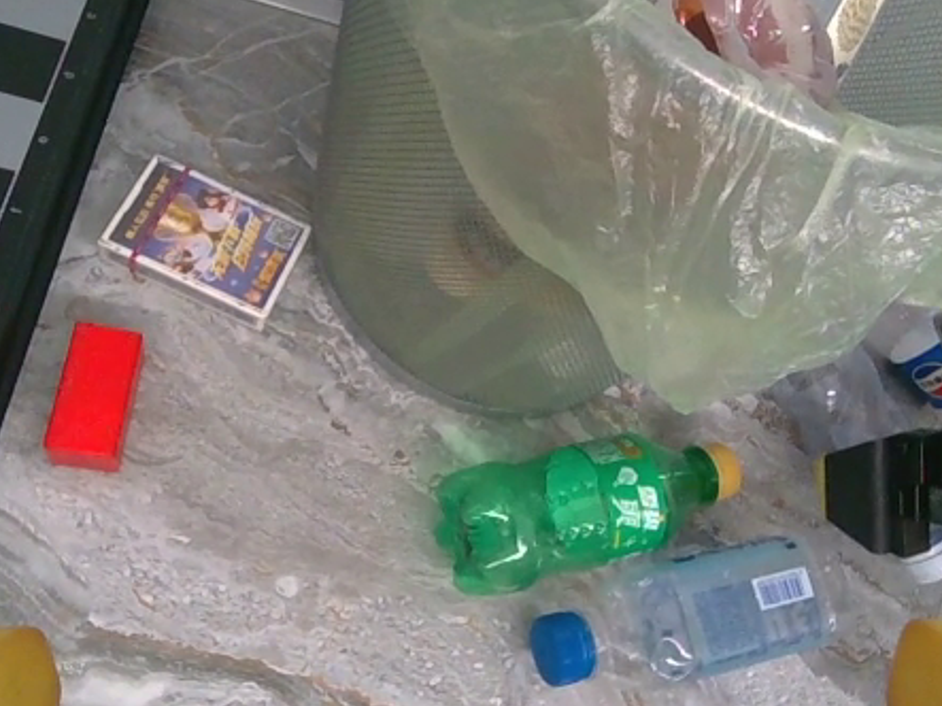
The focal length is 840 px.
Input: Is the green bottle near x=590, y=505 positioned to the left of the end effector? (Y/N)
Output: N.
Input: Looking at this image, would you say the red block near x=86, y=436 sits more than 10 centimeters from the gripper's fingertips in a direct line? (Y/N)
Output: Y.
Input: Look at the blue cap near x=562, y=634: is the red block near x=86, y=436 to its left or its right in the photo?
Output: Left.
Input: Relative to the photo, should the blue cap near x=562, y=634 be pushed down or up so it arrives at the red block near x=86, y=436?
Output: Up.
Input: Considering only the image's vertical axis, to reach the green bottle, which way does the blue cap near x=562, y=634 need to move?
Output: Up.
